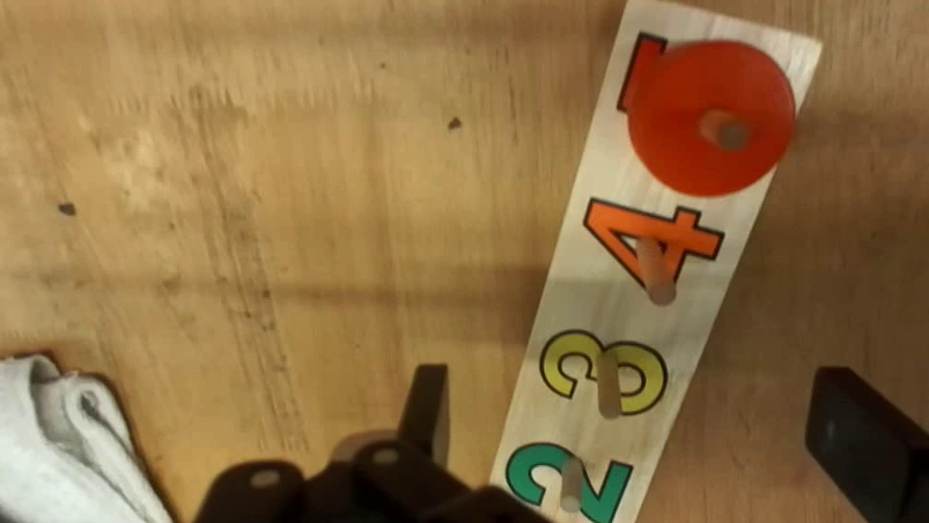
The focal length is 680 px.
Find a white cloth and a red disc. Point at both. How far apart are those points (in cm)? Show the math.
White cloth: at (27, 435), depth ≈ 25.0 cm
Red disc: at (687, 119), depth ≈ 18.3 cm
Difference across the image ≈ 24.7 cm
Depth difference = 25.0 - 18.3 = 6.7 cm
Distance = √(difference across the image² + depth difference²) = √(24.7² + 6.7²) = 25.6 cm
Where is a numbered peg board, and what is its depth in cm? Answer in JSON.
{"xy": [630, 320], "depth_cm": 22.3}
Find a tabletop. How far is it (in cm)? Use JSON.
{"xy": [354, 227], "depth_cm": 22.6}
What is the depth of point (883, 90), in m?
0.190
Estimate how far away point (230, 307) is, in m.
0.244
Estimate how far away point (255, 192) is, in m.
0.227
